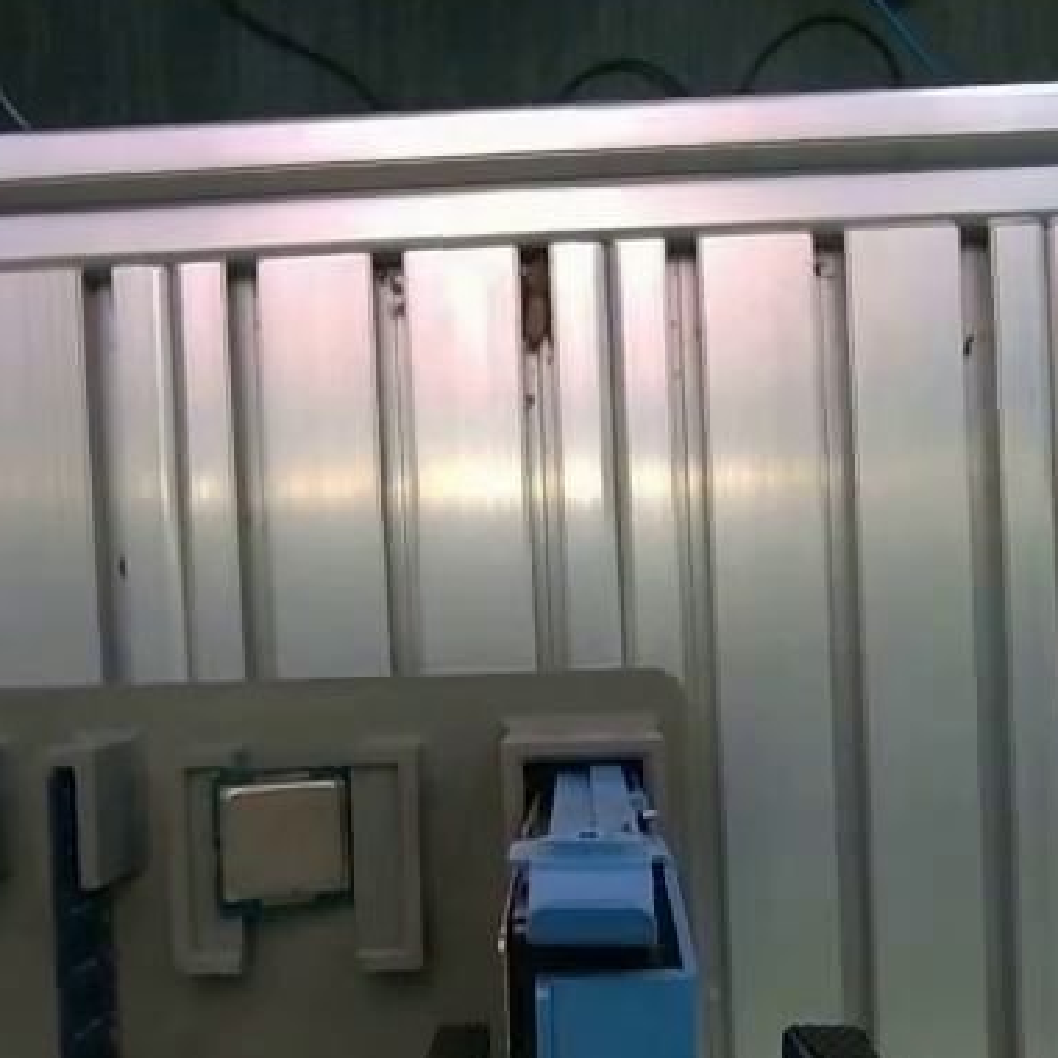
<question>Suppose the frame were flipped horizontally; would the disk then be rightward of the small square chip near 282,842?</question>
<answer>No.</answer>
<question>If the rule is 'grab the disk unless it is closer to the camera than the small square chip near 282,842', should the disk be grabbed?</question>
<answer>No.</answer>
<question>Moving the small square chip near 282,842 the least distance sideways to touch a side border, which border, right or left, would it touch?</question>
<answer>Left.</answer>
